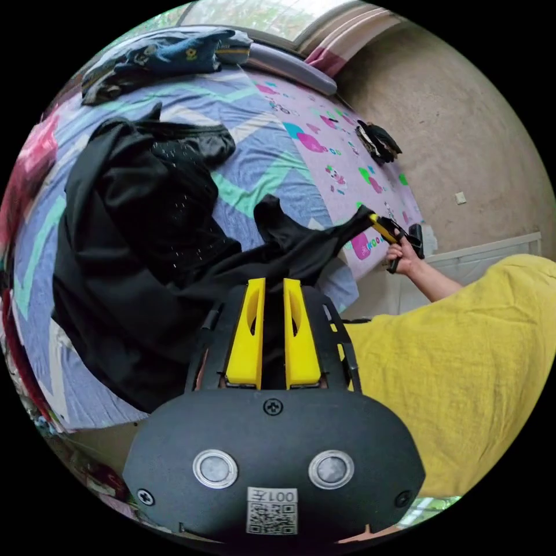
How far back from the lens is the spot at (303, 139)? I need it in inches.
24.7 inches.
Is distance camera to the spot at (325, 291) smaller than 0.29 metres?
No.
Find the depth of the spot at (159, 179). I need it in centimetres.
20.0 centimetres.
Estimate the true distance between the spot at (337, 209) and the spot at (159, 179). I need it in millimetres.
647 millimetres.
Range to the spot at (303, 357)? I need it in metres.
0.070 metres.
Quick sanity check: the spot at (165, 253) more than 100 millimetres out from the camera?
Yes.
